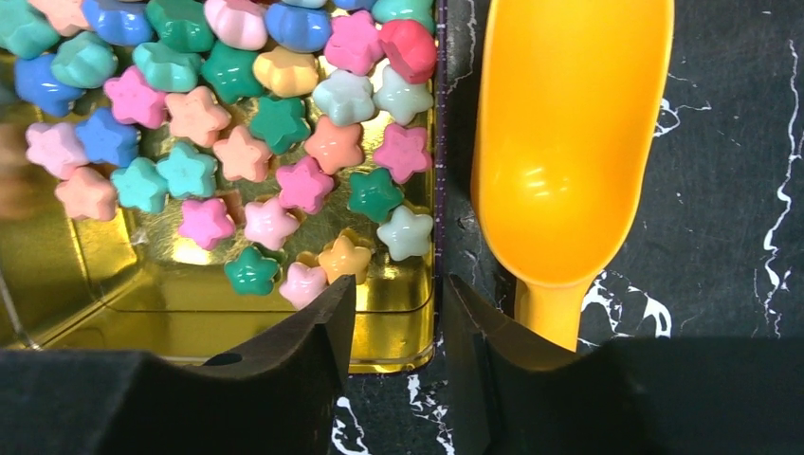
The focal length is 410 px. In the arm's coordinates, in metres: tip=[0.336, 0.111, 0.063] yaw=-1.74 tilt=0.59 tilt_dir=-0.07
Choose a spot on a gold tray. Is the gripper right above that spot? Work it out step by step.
Gold tray: pixel (113, 284)
Where the gripper would land: (402, 256)
Error right in the picture ≈ -0.141 m
Error up in the picture ≈ -0.020 m
Picture right, in the arm's axes = (cos(yaw), sin(yaw)) = (cos(-1.74), sin(-1.74)) = (-0.168, -0.986)
Picture up, in the arm's axes = (-sin(yaw), cos(yaw)) = (0.986, -0.168)
Move = error right × picture right + error up × picture up = -0.141 × (-0.168, -0.986) + (-0.020) × (0.986, -0.168) = (0.004, 0.142) m
Goal = tip + move = (0.336, 0.111) + (0.004, 0.142) = (0.340, 0.253) m
Length of the move = √(0.004² + 0.142²) = 0.142 m
Lined up (within 0.02 m)? 0.142 ≥ 0.02, so no
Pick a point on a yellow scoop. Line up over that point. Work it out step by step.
Yellow scoop: pixel (576, 54)
Where the gripper would land: (402, 256)
Error right in the picture ≈ 0.058 m
Error up in the picture ≈ 0.078 m
Picture right, in the arm's axes = (cos(yaw), sin(yaw)) = (cos(-1.74), sin(-1.74)) = (-0.168, -0.986)
Picture up, in the arm's axes = (-sin(yaw), cos(yaw)) = (0.986, -0.168)
Move = error right × picture right + error up × picture up = 0.058 × (-0.168, -0.986) + 0.078 × (0.986, -0.168) = (0.067, -0.070) m
Goal = tip + move = (0.336, 0.111) + (0.067, -0.070) = (0.403, 0.041) m
Length of the move = √(0.067² + (-0.070)²) = 0.097 m
Lined up before the move (within 0.02 m)? 0.097 ≥ 0.02, so no
